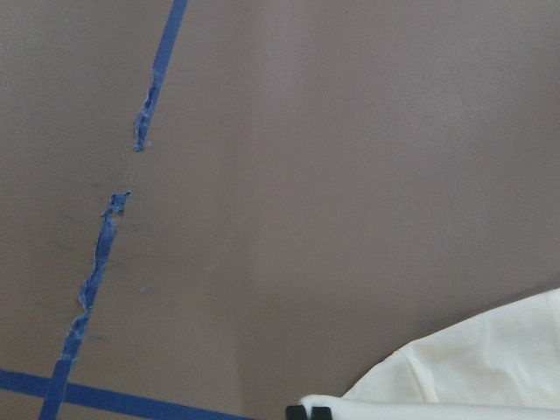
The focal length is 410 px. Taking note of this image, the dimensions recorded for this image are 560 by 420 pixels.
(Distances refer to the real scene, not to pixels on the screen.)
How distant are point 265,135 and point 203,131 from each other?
0.134 ft

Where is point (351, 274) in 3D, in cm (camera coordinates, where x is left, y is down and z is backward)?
(-4.4, 3.8, -25.2)

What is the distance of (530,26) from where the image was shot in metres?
0.32

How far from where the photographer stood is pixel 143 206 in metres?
0.25

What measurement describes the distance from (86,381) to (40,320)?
4.4cm

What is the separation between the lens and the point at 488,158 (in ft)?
0.92

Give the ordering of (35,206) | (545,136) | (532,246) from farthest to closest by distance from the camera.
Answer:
(545,136)
(532,246)
(35,206)

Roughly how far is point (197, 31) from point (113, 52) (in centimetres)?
6.0

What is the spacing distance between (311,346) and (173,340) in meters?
0.08

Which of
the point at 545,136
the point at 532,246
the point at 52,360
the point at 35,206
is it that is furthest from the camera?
the point at 545,136

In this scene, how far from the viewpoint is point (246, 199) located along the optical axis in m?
0.26

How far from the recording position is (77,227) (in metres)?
0.24

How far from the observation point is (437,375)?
0.24m

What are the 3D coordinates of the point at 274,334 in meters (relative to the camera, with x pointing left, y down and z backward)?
(0.004, 0.072, -0.238)

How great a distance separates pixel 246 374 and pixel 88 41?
0.794 ft

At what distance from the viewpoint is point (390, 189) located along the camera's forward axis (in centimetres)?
26.9

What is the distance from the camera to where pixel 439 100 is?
291mm

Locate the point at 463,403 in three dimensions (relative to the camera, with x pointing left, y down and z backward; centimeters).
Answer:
(-10.5, 11.0, -23.4)

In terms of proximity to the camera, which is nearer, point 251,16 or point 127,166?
point 127,166

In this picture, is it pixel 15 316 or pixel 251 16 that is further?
pixel 251 16

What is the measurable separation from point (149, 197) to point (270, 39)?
0.465ft

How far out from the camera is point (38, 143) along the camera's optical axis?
10.11 inches
